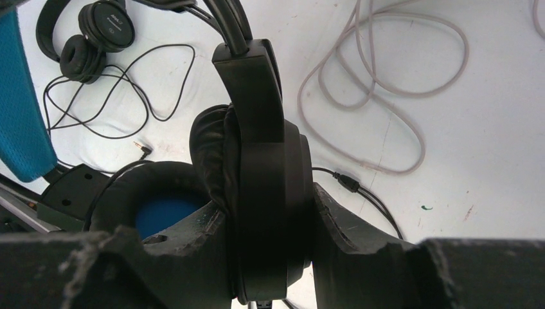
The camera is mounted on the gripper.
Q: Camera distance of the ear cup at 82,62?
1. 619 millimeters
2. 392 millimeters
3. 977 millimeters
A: 2. 392 millimeters
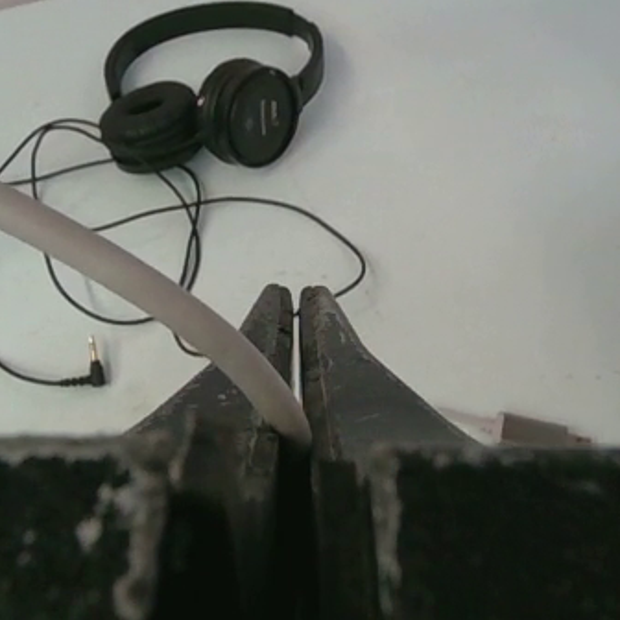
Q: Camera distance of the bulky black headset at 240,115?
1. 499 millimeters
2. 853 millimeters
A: 1. 499 millimeters
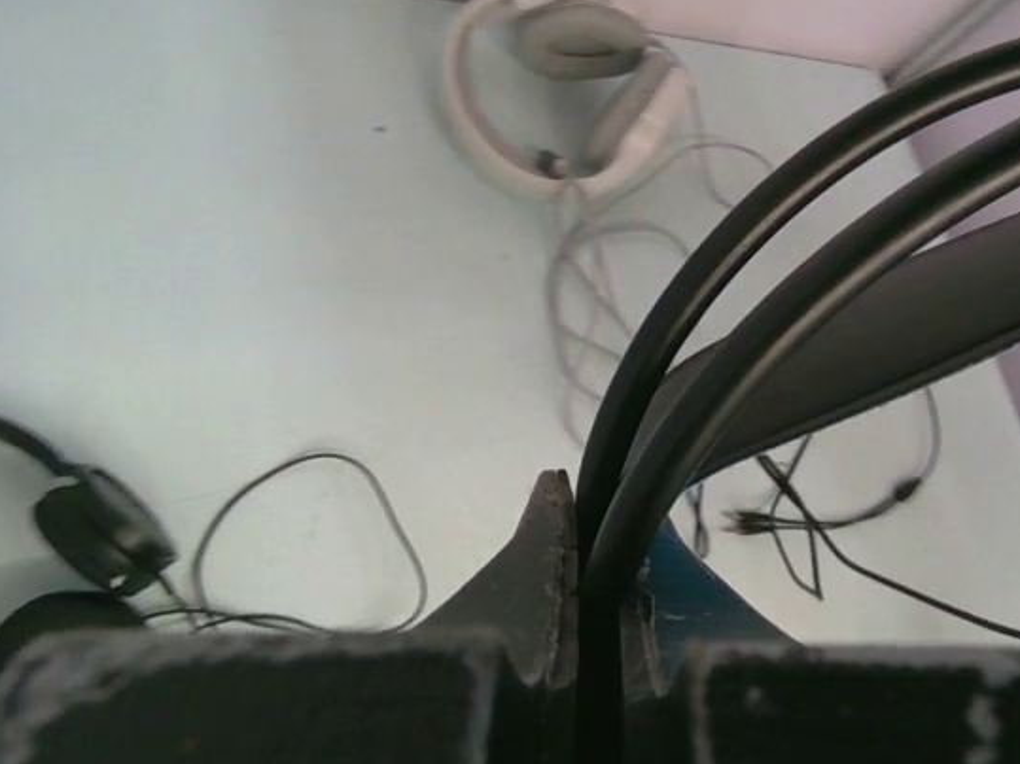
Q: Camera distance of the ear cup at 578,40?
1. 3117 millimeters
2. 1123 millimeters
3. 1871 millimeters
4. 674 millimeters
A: 4. 674 millimeters
